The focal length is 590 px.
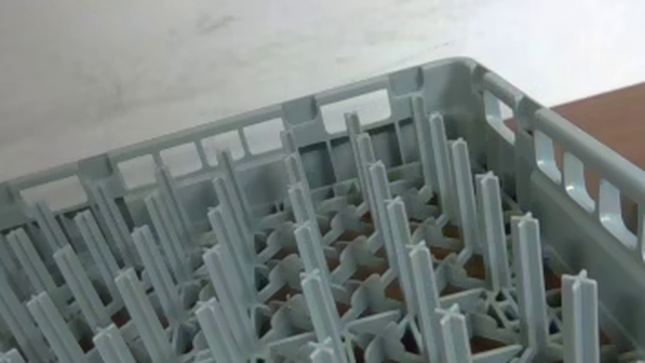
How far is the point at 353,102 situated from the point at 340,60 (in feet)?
0.156

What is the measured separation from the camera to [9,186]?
0.531 meters

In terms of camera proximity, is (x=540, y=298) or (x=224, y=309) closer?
(x=540, y=298)

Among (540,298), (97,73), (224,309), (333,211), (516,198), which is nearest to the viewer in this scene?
(540,298)

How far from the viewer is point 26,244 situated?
0.496 m

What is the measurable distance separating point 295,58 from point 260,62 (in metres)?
0.034

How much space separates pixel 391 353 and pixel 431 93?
0.876ft

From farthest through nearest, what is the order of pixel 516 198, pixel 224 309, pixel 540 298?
pixel 516 198, pixel 224 309, pixel 540 298

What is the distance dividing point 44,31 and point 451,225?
0.418 meters

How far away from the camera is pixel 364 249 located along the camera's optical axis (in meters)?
0.444

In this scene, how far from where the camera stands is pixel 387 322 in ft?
1.201

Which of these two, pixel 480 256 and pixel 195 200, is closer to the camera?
pixel 480 256

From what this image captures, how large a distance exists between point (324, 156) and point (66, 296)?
0.251 meters

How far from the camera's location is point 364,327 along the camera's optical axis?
365 mm

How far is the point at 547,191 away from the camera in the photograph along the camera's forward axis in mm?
378

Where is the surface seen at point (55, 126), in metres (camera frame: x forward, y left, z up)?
(0.600, 0.271, 0.056)

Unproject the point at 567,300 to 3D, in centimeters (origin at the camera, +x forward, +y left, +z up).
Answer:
(24.4, -10.3, -5.0)

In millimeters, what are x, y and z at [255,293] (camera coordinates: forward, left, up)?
(430, 50, -83)

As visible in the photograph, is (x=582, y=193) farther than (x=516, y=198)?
No

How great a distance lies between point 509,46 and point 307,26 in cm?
20.4

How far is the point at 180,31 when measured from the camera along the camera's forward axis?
577mm

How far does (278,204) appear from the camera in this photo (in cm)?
54.5

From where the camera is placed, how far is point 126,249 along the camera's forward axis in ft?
1.679
